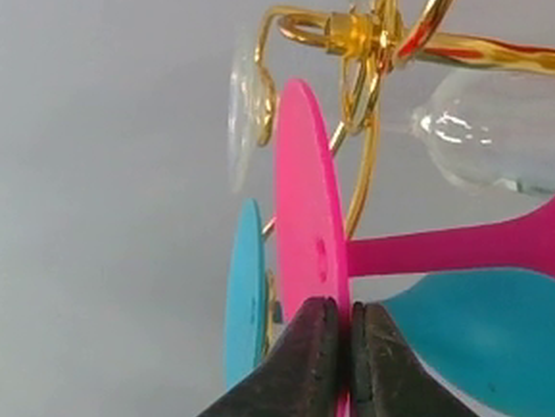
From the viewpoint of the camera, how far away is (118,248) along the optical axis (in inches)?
21.29

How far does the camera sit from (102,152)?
1.708 ft

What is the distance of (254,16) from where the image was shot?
505mm

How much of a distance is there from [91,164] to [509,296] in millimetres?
306

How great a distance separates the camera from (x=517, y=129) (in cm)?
35.1

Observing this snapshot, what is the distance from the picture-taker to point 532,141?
35.2 cm

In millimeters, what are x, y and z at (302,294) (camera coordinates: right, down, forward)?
(6, 17, 169)

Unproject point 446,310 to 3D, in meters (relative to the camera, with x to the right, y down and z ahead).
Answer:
(0.062, 0.037, 0.297)

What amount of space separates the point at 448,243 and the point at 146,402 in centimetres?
45.7

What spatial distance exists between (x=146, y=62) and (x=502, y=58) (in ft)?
0.94

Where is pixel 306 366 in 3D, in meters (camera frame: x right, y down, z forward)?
(0.004, 0.020, 0.108)

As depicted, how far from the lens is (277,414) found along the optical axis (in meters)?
0.09

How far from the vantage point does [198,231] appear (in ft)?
1.78

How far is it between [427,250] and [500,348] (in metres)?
0.16

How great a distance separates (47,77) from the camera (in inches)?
19.84

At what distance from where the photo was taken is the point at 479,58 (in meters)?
0.26
